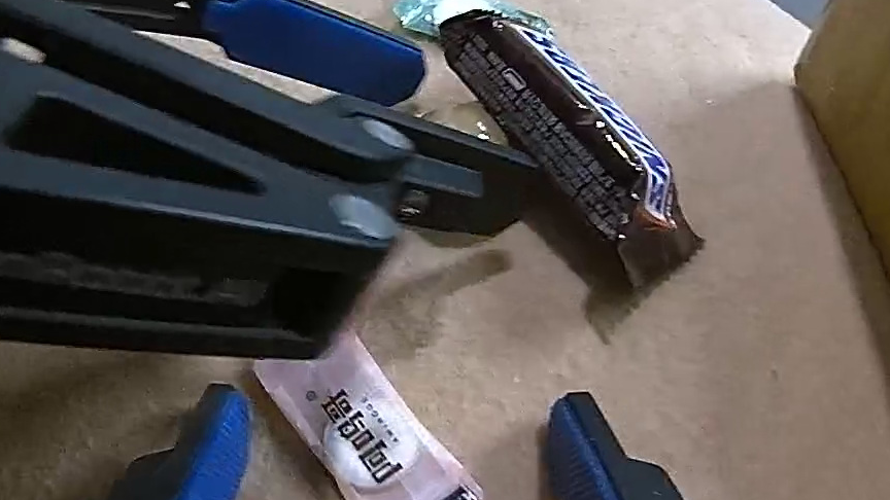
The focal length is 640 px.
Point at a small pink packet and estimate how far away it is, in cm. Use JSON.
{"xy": [402, 484], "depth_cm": 11.4}
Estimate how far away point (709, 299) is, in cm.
13.8
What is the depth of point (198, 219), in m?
0.06
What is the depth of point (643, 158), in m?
0.13
